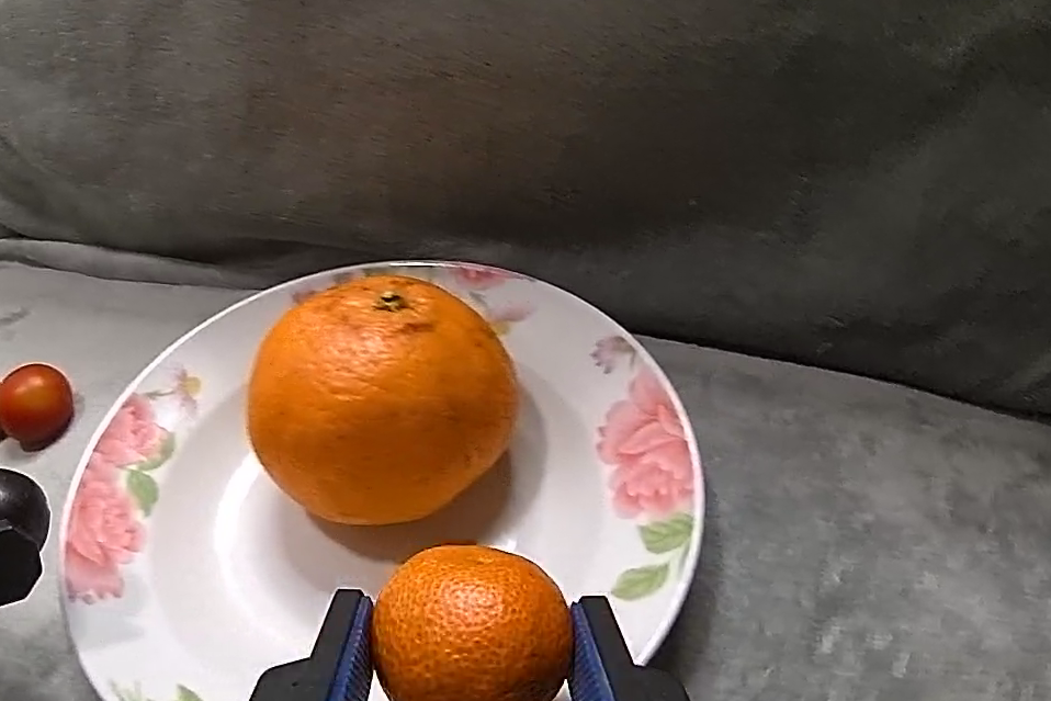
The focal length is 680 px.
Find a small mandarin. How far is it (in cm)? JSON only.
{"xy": [473, 654], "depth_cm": 10.2}
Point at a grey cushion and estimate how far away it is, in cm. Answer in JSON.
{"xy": [569, 78], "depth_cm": 17.8}
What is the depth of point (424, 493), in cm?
16.9
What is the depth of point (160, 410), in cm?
20.7
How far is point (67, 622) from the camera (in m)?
0.15
